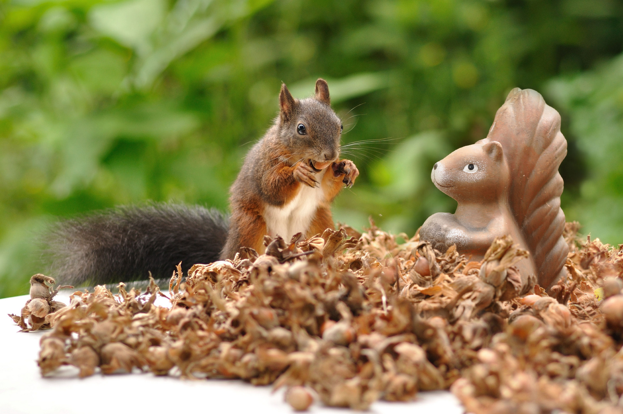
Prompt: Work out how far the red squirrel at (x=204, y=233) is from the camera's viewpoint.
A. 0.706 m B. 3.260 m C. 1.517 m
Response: A.

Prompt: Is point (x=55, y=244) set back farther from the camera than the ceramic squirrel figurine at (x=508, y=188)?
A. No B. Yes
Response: B.

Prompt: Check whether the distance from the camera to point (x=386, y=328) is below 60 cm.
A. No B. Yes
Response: B.

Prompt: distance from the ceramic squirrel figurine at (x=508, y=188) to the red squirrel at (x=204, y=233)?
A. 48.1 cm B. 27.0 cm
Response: B.

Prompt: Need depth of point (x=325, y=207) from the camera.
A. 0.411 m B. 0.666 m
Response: B.

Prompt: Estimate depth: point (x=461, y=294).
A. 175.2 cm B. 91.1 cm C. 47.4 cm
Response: C.

